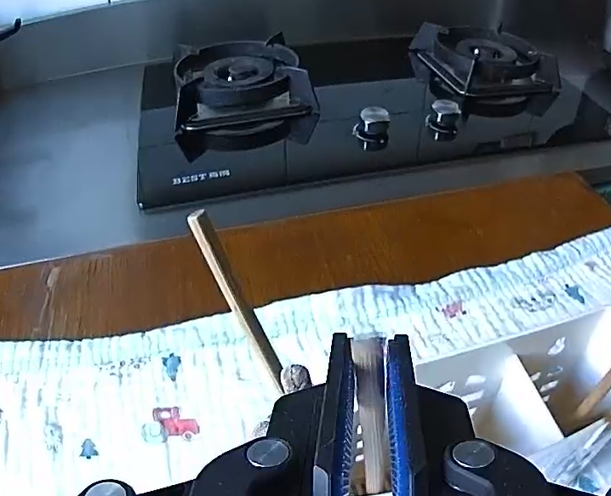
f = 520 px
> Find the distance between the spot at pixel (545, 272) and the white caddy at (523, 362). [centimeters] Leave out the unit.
23.9
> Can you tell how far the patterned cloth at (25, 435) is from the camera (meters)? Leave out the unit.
0.361
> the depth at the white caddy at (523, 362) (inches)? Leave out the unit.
10.6
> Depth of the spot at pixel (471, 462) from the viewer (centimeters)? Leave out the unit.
7.6
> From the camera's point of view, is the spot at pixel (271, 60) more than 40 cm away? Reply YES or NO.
YES.
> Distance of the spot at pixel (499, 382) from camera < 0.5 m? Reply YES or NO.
YES.
